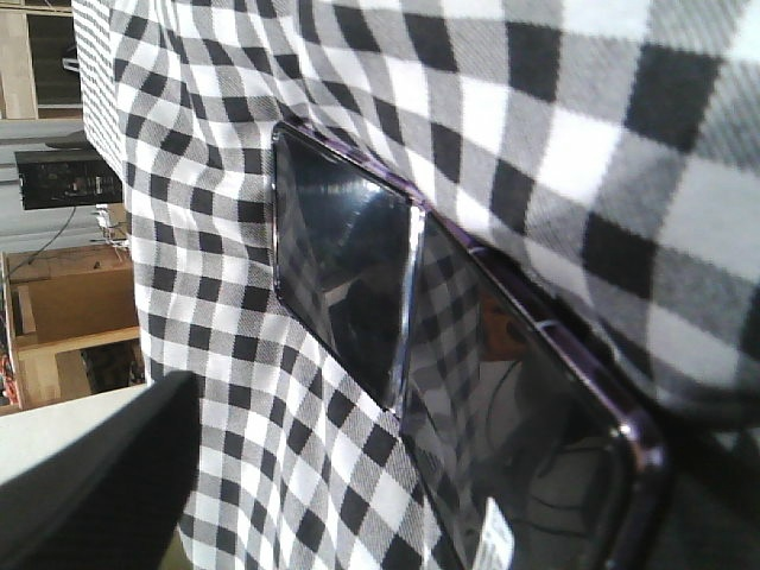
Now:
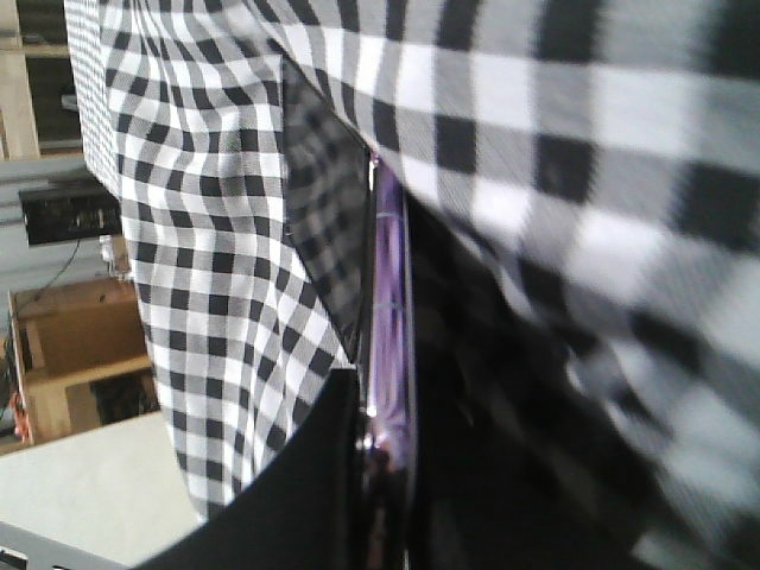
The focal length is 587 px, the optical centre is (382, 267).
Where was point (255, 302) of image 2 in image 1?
[289, 349]
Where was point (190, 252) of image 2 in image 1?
[217, 283]
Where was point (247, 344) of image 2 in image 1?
[277, 399]
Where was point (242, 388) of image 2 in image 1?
[267, 451]
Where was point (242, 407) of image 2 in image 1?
[265, 474]
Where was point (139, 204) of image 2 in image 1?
[156, 224]
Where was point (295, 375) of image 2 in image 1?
[341, 459]
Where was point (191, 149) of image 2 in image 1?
[219, 165]
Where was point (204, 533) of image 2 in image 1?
on the gripper
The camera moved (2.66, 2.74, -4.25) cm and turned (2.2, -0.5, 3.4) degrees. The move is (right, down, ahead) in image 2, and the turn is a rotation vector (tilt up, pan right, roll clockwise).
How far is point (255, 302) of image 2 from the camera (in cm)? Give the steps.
Match in image 1: (289, 349)
Lens distortion: small
With the camera's turn undone = (289, 349) rotated by (-2.2, 0.5, -3.4) degrees = (299, 377)
Shift in y = 377 - 302 = 75 px
Pixels from centre = 377 - 267 = 110 px
Depth = (focal length · move down - pixels from centre · move ahead) / shift = (587 · 2.74 - 110 · (-4.25)) / 75 = (1608.38 - (-467.5)) / 75 = 2075.88 / 75 = 27.7 cm
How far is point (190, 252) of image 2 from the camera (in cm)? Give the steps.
Match in image 1: (217, 283)
Lens distortion: small
With the camera's turn undone = (217, 283) rotated by (-2.2, 0.5, -3.4) degrees = (224, 315)
Shift in y = 315 - 252 = 63 px
Pixels from centre = 315 - 267 = 48 px
Depth = (focal length · move down - pixels from centre · move ahead) / shift = (587 · 2.74 - 48 · (-4.25)) / 63 = (1608.38 - (-204)) / 63 = 1812.38 / 63 = 28.8 cm
